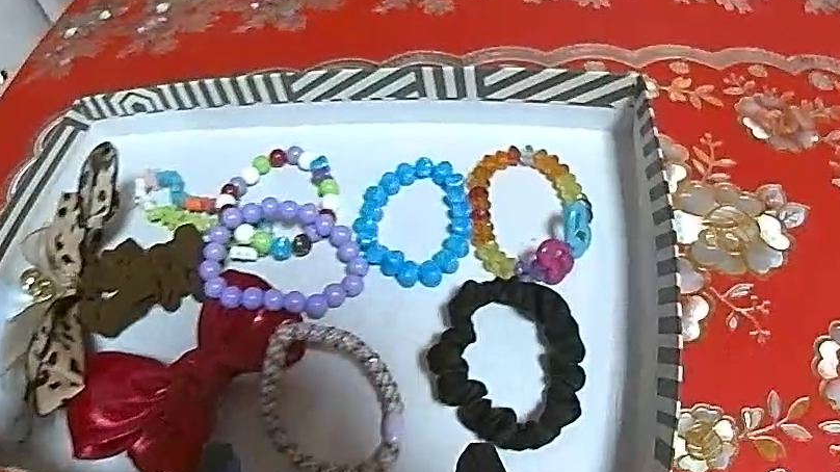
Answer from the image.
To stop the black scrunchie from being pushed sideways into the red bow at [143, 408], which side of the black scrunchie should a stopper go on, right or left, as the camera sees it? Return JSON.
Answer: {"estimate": "left"}
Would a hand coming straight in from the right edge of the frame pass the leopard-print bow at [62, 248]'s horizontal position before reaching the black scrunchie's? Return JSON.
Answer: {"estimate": "no"}
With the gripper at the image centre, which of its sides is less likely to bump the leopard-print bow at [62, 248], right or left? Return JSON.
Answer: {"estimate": "right"}
